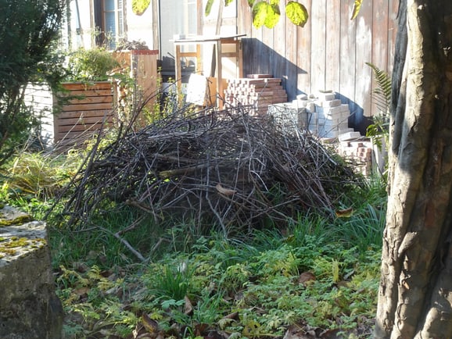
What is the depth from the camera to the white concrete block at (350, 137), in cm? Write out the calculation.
Opposite edges: (337, 138), (360, 133)
Actual size parallel to the image plane ≈ 34.3 cm
Apparent size = √((360 − 337)² + (138 − 133)²) = 24 px
Focal length ≈ 620 px
Distance = focal length × actual size / apparent size = 620 × 34.3 / 24 = 886.1 cm
